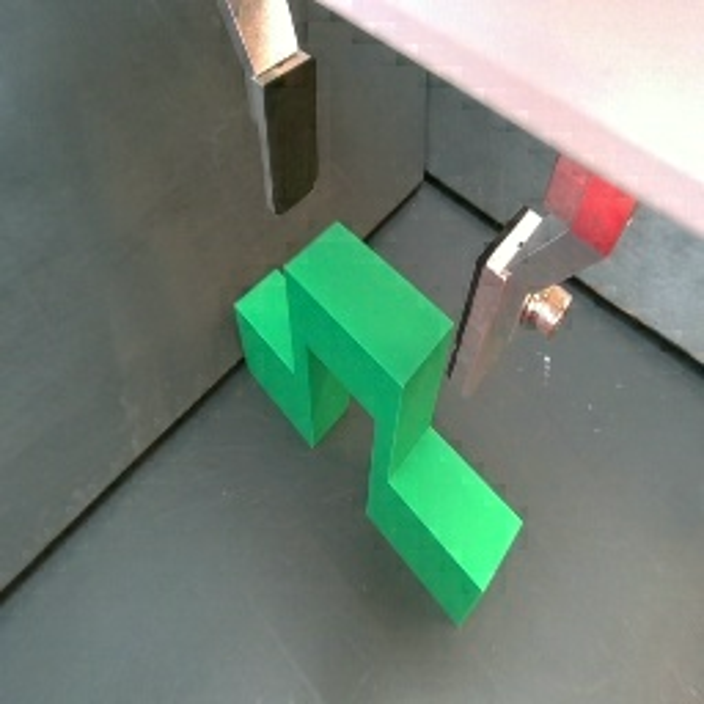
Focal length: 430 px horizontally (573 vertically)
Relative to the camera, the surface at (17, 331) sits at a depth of 20.1cm.
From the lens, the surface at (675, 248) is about 27.0cm away.
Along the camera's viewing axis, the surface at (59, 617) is 20.2cm out.
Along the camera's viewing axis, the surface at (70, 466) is 21.3cm out.
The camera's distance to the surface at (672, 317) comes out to 27.3cm.
